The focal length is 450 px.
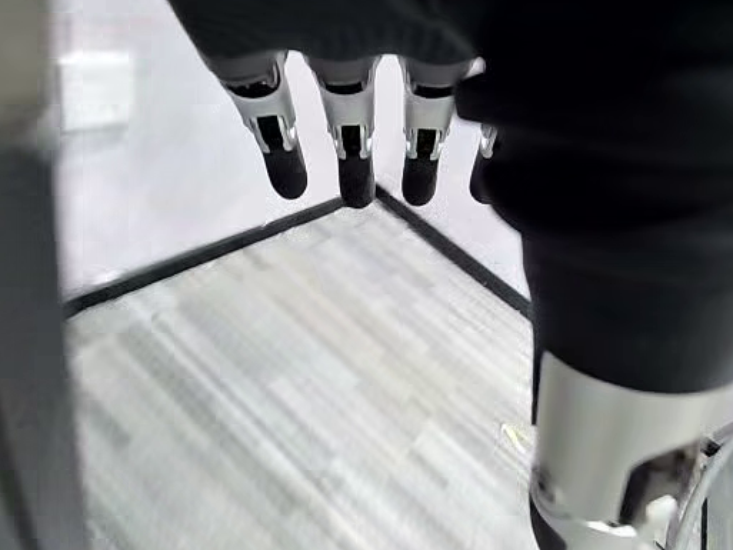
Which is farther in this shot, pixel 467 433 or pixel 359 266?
pixel 359 266

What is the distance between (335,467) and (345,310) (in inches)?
13.76

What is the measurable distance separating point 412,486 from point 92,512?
1.453ft

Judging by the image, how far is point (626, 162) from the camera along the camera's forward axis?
2.15 inches

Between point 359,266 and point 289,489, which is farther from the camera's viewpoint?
point 359,266

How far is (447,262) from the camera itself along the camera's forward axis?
4.156 ft

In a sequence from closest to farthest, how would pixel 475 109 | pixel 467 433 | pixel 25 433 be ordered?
pixel 475 109, pixel 25 433, pixel 467 433

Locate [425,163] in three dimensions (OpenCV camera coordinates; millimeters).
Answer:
(22, -42, 167)

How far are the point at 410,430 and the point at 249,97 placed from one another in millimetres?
769

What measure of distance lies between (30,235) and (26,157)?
0.072 feet

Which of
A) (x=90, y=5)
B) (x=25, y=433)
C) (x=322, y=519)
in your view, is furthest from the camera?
(x=322, y=519)

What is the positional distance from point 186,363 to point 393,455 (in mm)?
375

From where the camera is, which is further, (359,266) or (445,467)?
(359,266)

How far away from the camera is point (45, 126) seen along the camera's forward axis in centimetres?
13.8

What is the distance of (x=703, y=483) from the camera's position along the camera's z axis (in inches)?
35.73

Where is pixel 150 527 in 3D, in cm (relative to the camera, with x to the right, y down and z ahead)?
(-26.7, 31.5, 57.7)

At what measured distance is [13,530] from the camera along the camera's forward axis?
16.4 cm

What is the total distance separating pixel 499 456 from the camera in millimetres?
840

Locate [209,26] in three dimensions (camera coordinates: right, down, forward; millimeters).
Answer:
(-27, -42, 81)

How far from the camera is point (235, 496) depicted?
0.64 metres

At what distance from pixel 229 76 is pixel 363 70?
0.121ft

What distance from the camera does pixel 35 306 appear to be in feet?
0.48

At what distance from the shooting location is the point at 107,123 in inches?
23.81
